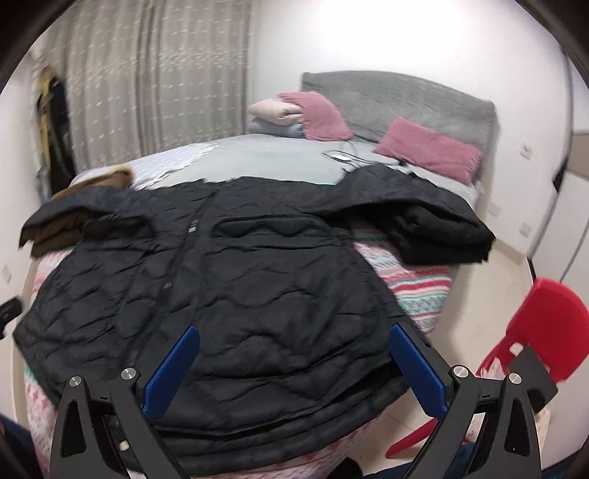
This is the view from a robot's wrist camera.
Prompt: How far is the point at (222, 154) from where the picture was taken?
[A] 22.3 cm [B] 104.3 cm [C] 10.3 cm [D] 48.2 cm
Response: [B]

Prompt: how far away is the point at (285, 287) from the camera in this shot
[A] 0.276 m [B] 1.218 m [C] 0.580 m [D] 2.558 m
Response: [A]

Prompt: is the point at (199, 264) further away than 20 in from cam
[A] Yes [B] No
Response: [B]

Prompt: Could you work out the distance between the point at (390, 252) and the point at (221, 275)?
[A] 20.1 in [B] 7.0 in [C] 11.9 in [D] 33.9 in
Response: [C]

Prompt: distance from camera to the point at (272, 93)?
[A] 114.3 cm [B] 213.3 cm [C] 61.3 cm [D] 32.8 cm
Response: [B]

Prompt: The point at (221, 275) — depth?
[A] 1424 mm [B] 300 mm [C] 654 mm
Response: [B]

